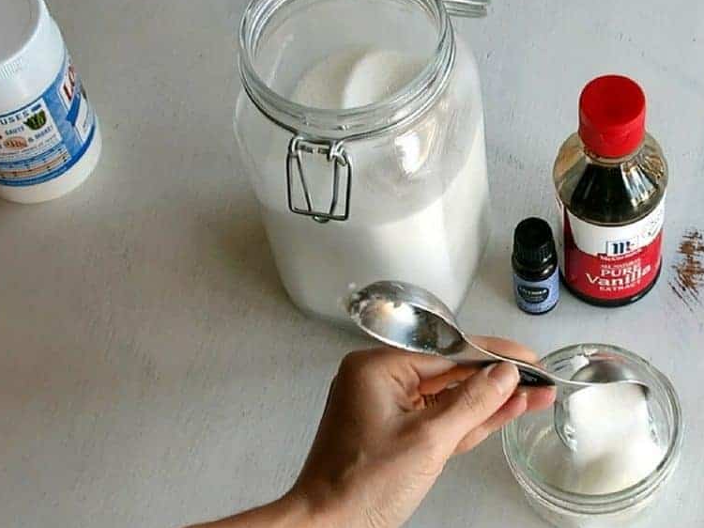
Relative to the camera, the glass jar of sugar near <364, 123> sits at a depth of 38.0 in.
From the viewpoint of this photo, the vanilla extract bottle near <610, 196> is 39.8 in away.
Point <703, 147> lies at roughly 44.6 in from the camera.
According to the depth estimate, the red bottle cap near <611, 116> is 38.0 in from the camera.
